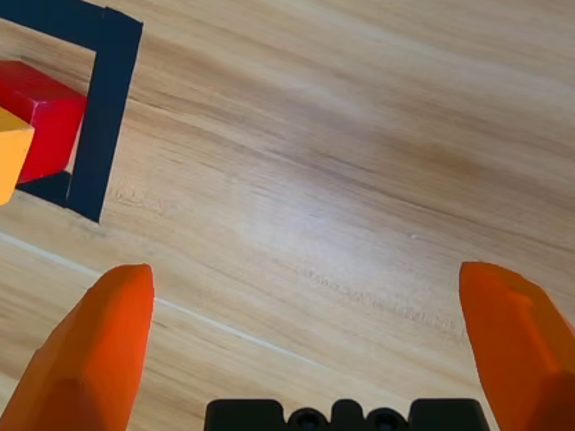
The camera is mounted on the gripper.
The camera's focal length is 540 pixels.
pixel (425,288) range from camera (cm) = 25.6
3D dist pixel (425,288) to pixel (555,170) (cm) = 7.7
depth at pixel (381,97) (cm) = 23.9
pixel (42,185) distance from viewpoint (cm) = 28.4
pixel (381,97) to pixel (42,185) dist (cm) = 17.9
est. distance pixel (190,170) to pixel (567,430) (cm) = 20.3
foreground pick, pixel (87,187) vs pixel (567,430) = pixel (567,430)
